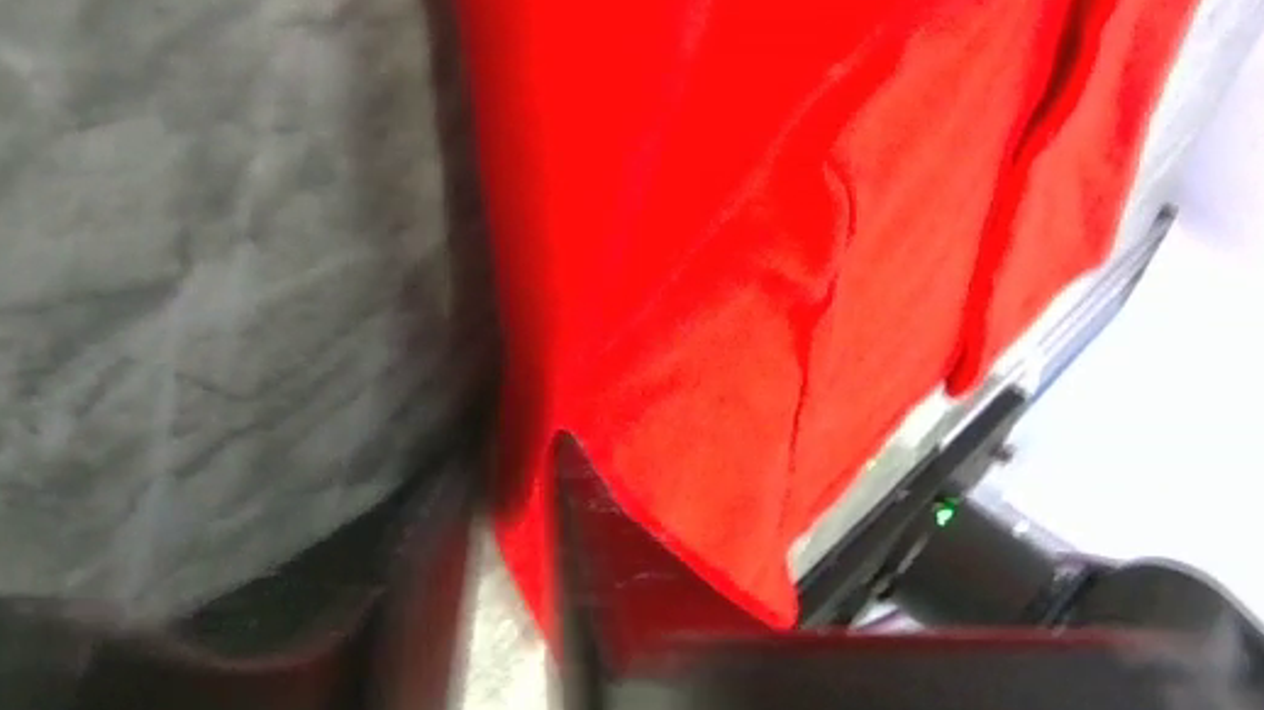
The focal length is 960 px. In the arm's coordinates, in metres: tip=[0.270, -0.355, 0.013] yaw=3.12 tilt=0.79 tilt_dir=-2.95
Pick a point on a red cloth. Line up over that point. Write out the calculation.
Red cloth: at (823, 15)
Where the gripper would land: (498, 442)
Error right in the image ≈ 0.076 m
Error up in the image ≈ 0.047 m
Image right, in the arm's axes = (cos(yaw), sin(yaw)) = (cos(3.12), sin(3.12)) = (-1.000, 0.022)
Image up, in the arm's axes = (-sin(yaw), cos(yaw)) = (-0.022, -1.000)
Move = error right × image right + error up × image up = 0.076 × (-1.000, 0.022) + 0.047 × (-0.022, -1.000) = (-0.077, -0.045) m
Target = tip + move = (0.270, -0.355) + (-0.077, -0.045) = (0.193, -0.400) m
Distance to move = √((-0.077)² + (-0.045)²) = 0.089 m
Lined up to begin with (within 0.02 m)? 0.089 ≥ 0.02, so no
